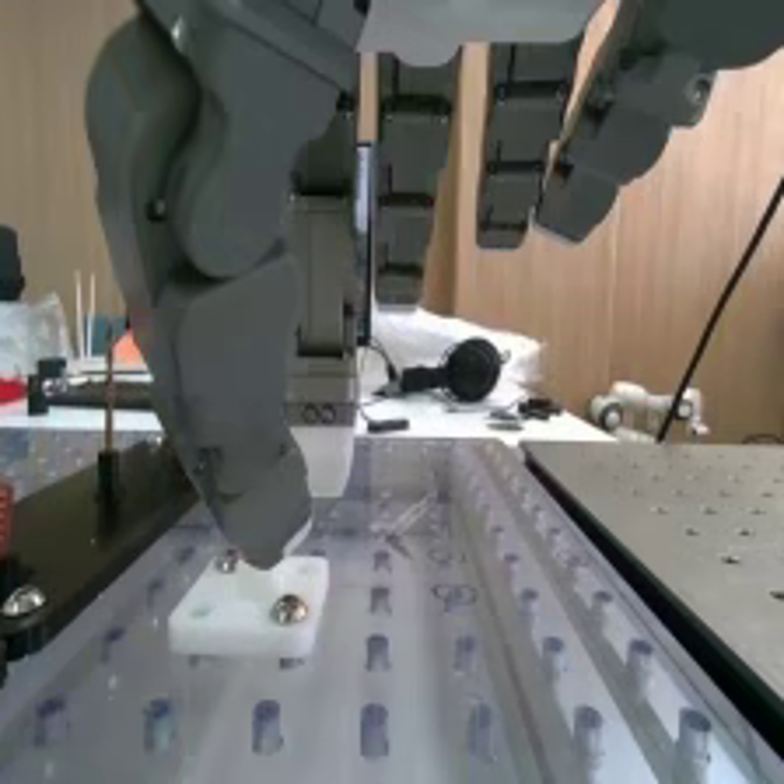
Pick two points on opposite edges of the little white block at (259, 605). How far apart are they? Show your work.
True size: about 4.0 cm
Opposite edges: (180, 602), (320, 608)
Apparent size = sqrt((320 - 180)^2 + (608 - 602)^2) = 140 px
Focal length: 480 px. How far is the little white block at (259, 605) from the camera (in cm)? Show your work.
Distance = focal length * true size / apparent size = 480 * 4.0 / 140 = 13.7 cm
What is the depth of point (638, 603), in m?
0.16
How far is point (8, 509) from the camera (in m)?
0.15
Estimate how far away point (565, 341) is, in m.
2.58
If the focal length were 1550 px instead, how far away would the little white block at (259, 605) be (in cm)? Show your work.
Distance = focal length * true size / apparent size = 1550 * 4.0 / 140 = 44.3 cm
